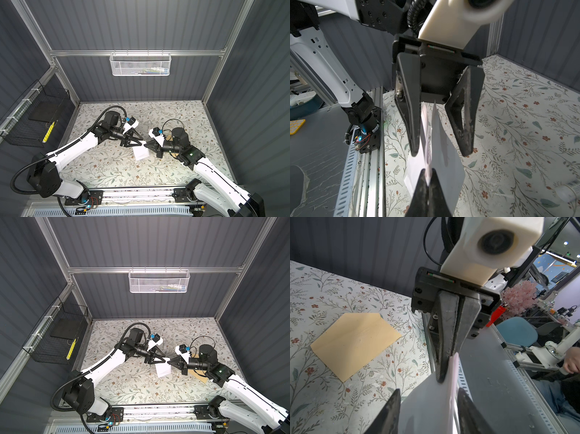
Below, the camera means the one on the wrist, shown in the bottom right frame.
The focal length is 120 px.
sensor-to-envelope @ <356, 345> distance: 13.8 inches.
pixel <332, 265>-pixel <468, 307> closer to camera: Pixel <468, 307>.
pixel <500, 369> camera distance: 23.7 inches.
proximity winner pixel <366, 264> vs pixel <305, 424>: Pixel <305, 424>.
pixel <373, 256> distance from lens: 20.8 inches.
